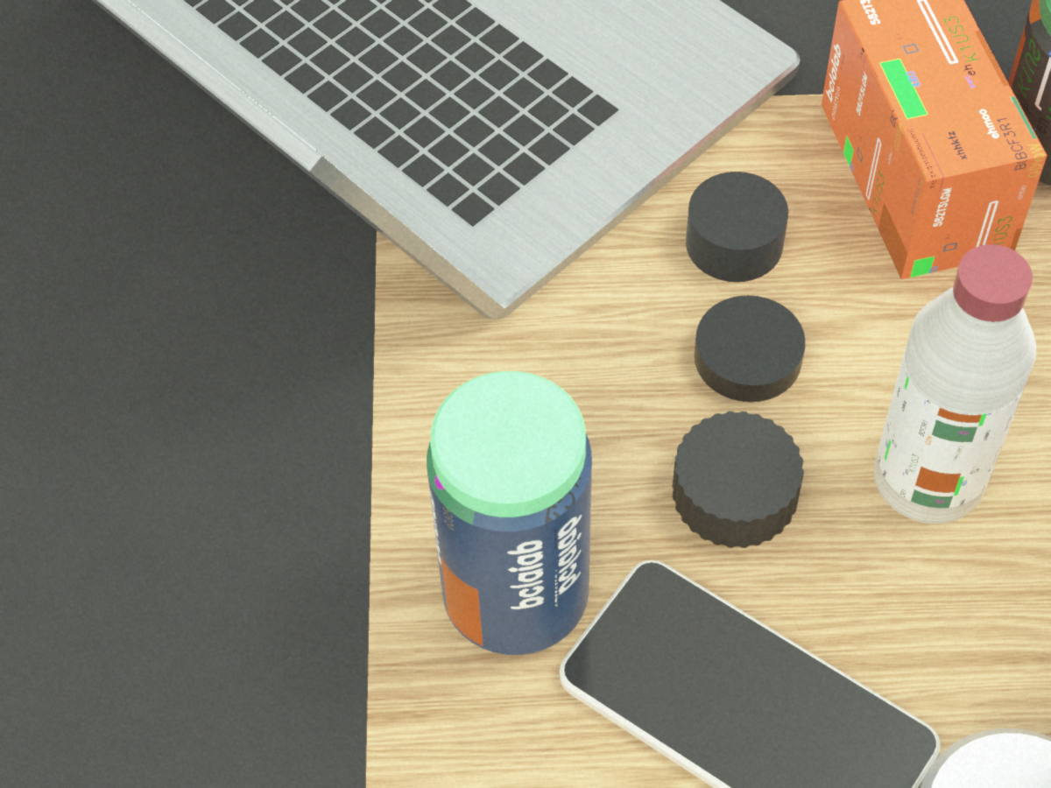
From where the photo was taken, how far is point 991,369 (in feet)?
2.546

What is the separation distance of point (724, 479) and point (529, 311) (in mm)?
150

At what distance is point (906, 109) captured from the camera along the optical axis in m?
0.912

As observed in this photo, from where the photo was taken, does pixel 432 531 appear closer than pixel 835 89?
Yes

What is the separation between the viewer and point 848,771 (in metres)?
0.803

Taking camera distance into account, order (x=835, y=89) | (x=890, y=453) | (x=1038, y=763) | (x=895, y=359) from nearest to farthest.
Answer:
(x=1038, y=763), (x=890, y=453), (x=895, y=359), (x=835, y=89)

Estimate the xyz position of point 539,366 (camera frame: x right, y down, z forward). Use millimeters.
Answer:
(7, -14, 930)

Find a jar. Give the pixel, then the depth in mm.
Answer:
(511, 510), 732 mm

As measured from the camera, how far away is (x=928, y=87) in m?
0.920

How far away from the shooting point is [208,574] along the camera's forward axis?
87.0 centimetres

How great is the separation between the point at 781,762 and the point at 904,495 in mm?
144

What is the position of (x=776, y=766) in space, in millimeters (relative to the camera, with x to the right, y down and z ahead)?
(109, 162, 805)

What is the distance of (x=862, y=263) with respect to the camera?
3.154ft

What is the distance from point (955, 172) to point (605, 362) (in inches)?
7.64

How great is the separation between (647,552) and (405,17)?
14.07 inches

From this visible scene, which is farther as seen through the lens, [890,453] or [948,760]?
[890,453]

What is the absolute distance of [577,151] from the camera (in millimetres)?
991

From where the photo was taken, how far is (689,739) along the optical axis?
0.812 m

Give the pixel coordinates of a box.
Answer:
(929, 130)
